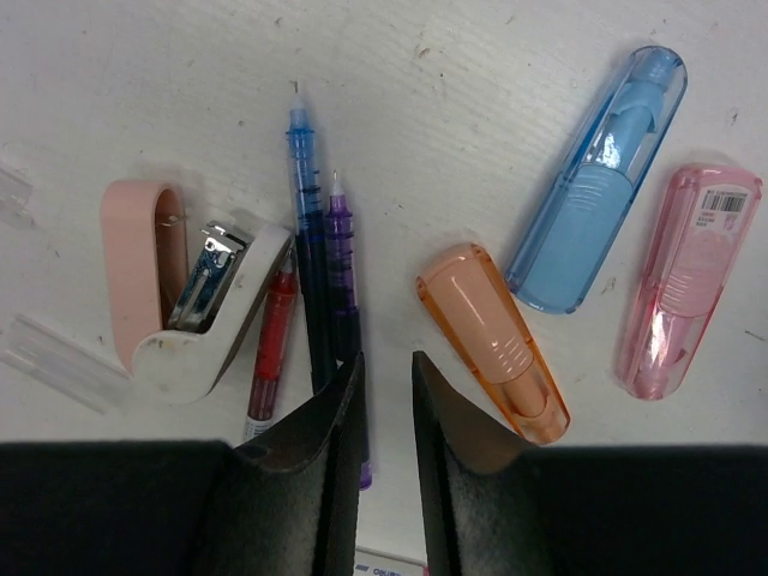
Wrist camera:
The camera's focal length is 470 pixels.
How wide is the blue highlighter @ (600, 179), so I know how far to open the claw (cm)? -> 2.5 cm
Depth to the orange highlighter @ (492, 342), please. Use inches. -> 6.3 in
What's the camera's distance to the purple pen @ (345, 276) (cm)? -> 15.6 cm
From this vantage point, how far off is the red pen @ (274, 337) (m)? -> 0.164 m
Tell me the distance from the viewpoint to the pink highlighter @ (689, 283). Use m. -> 0.156 m
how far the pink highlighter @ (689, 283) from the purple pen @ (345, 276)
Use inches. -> 4.5 in
